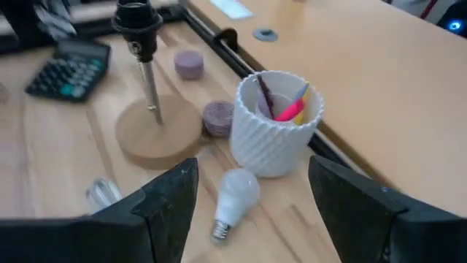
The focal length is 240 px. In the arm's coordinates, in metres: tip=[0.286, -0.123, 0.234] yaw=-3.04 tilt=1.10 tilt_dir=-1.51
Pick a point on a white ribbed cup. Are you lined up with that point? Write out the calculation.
White ribbed cup: at (277, 126)
Going straight down, the gripper lands: below the picture
Offset right in the picture ≈ 0.054 m
Offset up in the picture ≈ 0.136 m
Picture right, in the arm's axes = (cos(yaw), sin(yaw)) = (cos(-3.04), sin(-3.04)) = (-0.995, -0.101)
Picture up, in the arm's axes = (-sin(yaw), cos(yaw)) = (0.101, -0.995)
Move = offset right * picture right + offset up * picture up = 0.054 * (-0.995, -0.101) + 0.136 * (0.101, -0.995) = (-0.040, -0.141) m
Target = tip + move = (0.286, -0.123) + (-0.040, -0.141) = (0.246, -0.264) m
Distance to move = sqrt((-0.040)^2 + (-0.141)^2) = 0.147 m
Lined up (within 0.02 m)? 0.147 >= 0.02, so no
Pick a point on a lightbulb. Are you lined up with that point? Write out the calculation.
Lightbulb: at (235, 196)
Going straight down, the gripper lands: below the picture
Offset right in the picture ≈ 0.008 m
Offset up in the picture ≈ 0.083 m
Picture right, in the arm's axes = (cos(yaw), sin(yaw)) = (cos(-3.04), sin(-3.04)) = (-0.995, -0.101)
Picture up, in the arm's axes = (-sin(yaw), cos(yaw)) = (0.101, -0.995)
Move = offset right * picture right + offset up * picture up = 0.008 * (-0.995, -0.101) + 0.083 * (0.101, -0.995) = (0.000, -0.083) m
Target = tip + move = (0.286, -0.123) + (0.000, -0.083) = (0.286, -0.206) m
Distance to move = sqrt(0.000^2 + (-0.083)^2) = 0.083 m
Lined up (within 0.02 m)? 0.083 >= 0.02, so no
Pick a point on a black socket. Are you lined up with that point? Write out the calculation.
Black socket: at (137, 24)
Going straight down, the gripper lands: below the picture
Offset right in the picture ≈ -0.107 m
Offset up in the picture ≈ 0.184 m
Picture right, in the arm's axes = (cos(yaw), sin(yaw)) = (cos(-3.04), sin(-3.04)) = (-0.995, -0.101)
Picture up, in the arm's axes = (-sin(yaw), cos(yaw)) = (0.101, -0.995)
Move = offset right * picture right + offset up * picture up = -0.107 * (-0.995, -0.101) + 0.184 * (0.101, -0.995) = (0.125, -0.172) m
Target = tip + move = (0.286, -0.123) + (0.125, -0.172) = (0.411, -0.295) m
Distance to move = sqrt(0.125^2 + (-0.172)^2) = 0.213 m
Lined up (within 0.02 m)? 0.213 >= 0.02, so no
